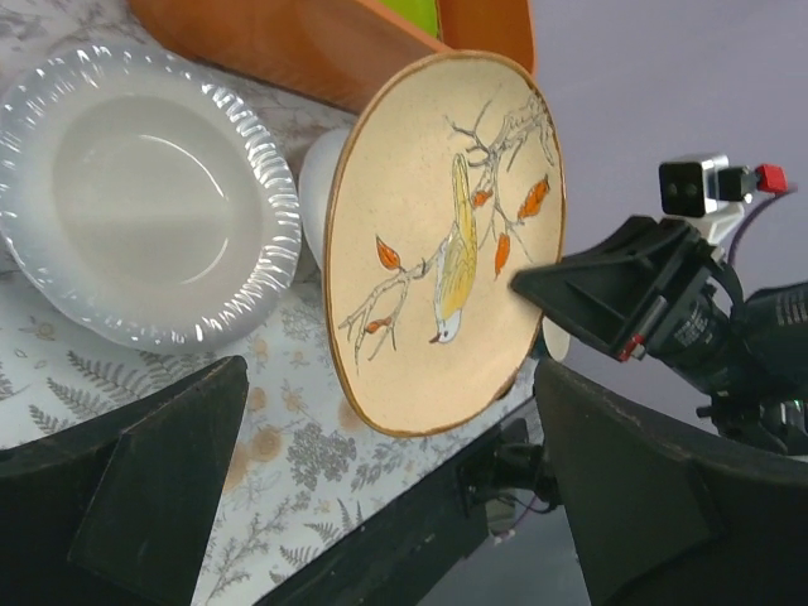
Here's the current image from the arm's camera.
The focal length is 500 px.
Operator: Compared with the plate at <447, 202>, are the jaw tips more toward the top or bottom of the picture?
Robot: bottom
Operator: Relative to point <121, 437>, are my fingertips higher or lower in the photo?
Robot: higher
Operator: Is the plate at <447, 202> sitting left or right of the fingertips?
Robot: right
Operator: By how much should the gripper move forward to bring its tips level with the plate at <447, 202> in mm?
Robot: roughly 121 millimetres
